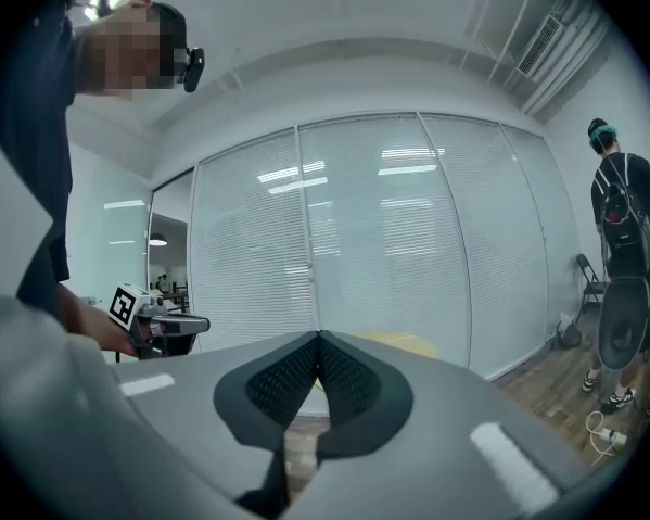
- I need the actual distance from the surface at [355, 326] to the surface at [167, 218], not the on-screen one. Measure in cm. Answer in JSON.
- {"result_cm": 259.2}
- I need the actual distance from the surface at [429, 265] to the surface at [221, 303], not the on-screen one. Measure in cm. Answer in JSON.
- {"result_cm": 164.5}
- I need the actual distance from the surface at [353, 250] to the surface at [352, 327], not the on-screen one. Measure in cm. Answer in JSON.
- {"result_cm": 54.0}
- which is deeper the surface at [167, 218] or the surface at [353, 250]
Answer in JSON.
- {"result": "surface at [167, 218]"}
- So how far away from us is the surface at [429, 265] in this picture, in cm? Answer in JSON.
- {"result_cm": 106.8}
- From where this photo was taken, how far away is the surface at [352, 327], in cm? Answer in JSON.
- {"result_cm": 110.4}
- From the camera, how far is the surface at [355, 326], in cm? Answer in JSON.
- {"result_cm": 110.2}
